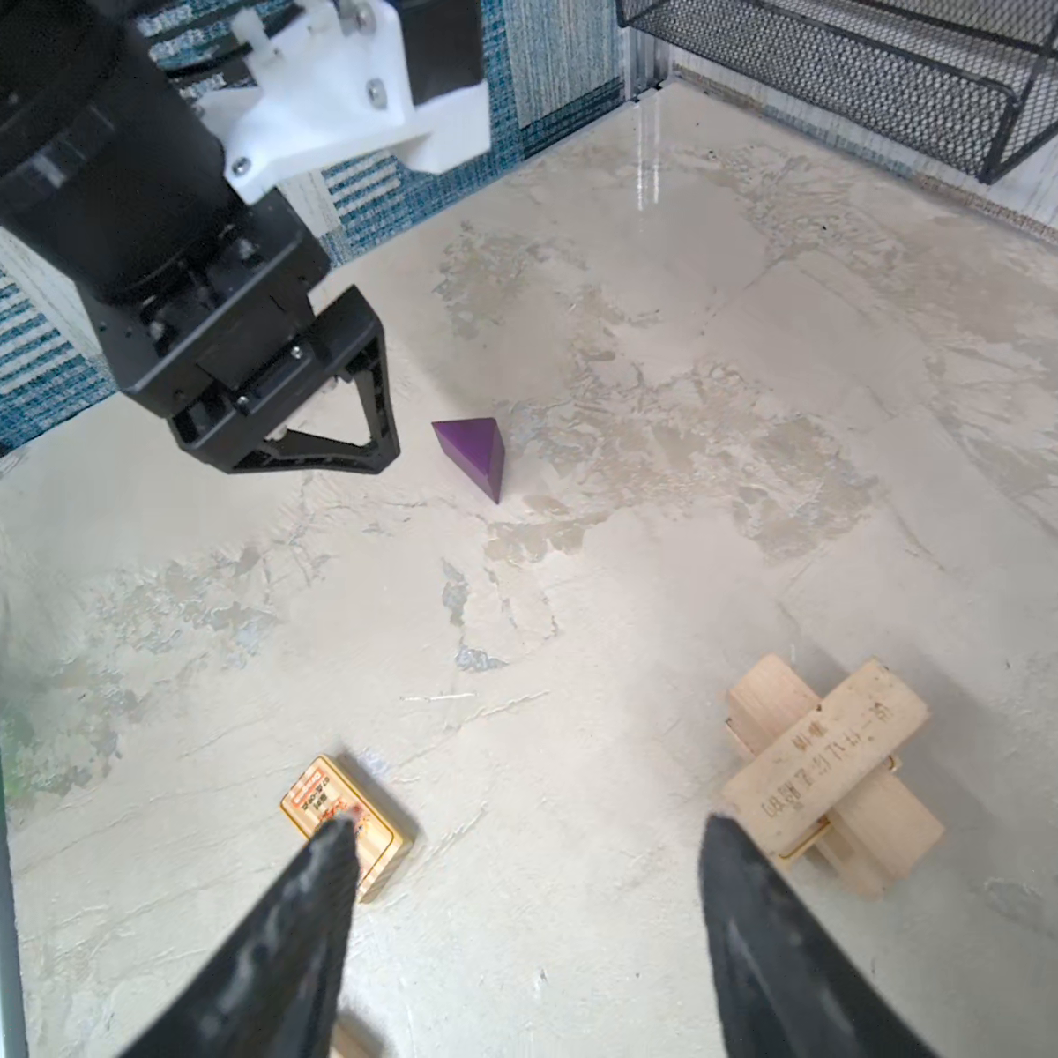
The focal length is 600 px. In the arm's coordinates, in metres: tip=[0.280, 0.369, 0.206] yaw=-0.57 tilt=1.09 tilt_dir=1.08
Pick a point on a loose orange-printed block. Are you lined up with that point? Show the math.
Loose orange-printed block: pixel (331, 801)
Spot straight below the gripper: (590, 926)
Offset right in the image ≈ -0.116 m
Offset up in the image ≈ 0.048 m
Image right, in the arm's axes = (cos(yaw), sin(yaw)) = (cos(-0.57), sin(-0.57)) = (0.842, -0.540)
Image up, in the arm's axes = (-sin(yaw), cos(yaw)) = (0.540, 0.842)
Move = offset right × image right + offset up × image up = -0.116 × (0.842, -0.540) + 0.048 × (0.540, 0.842) = (-0.072, 0.103) m
Goal = tip + move = (0.280, 0.369) + (-0.072, 0.103) = (0.208, 0.472) m
Length of the move = √((-0.072)² + 0.103²) = 0.126 m
Lined up (within 0.02 m)? 0.126 ≥ 0.02, so no
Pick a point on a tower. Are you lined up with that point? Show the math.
Tower: pixel (827, 770)
Spot straight below the gripper: (590, 926)
Offset right in the image ≈ 0.085 m
Offset up in the image ≈ 0.036 m
Image right, in the arm's axes = (cos(yaw), sin(yaw)) = (cos(-0.57), sin(-0.57)) = (0.842, -0.540)
Image up, in the arm's axes = (-sin(yaw), cos(yaw)) = (0.540, 0.842)
Move = offset right × image right + offset up × image up = 0.085 × (0.842, -0.540) + 0.036 × (0.540, 0.842) = (0.091, -0.016) m
Goal = tip + move = (0.280, 0.369) + (0.091, -0.016) = (0.371, 0.353) m
Length of the move = √(0.091² + (-0.016)²) = 0.092 m
Lined up (within 0.02 m)? 0.092 ≥ 0.02, so no
